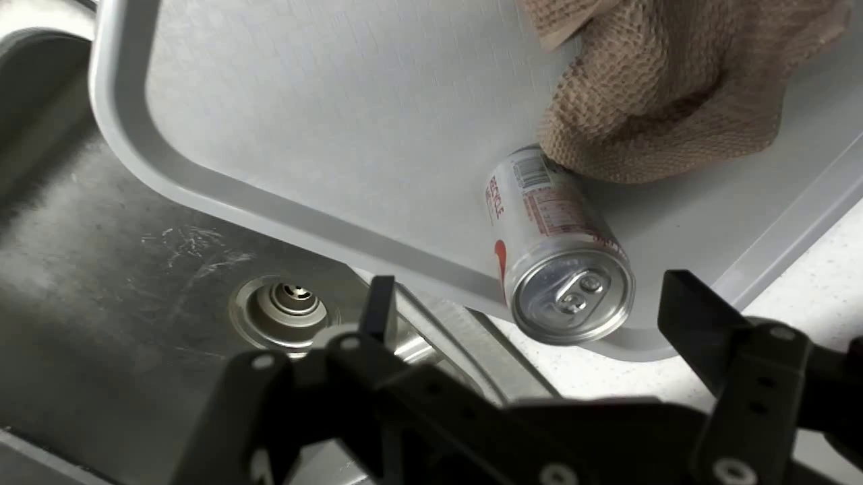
### Jaw opening for the silver can? Answer in inches. Just the number.
2

### What is the Euclidean distance between the silver can near (563, 246) and the tray near (337, 114)? Answer in inches. Just the number.
6

### How far does the brown cloth lie from the point of view of this shot? Answer in inches. Just the number.
9

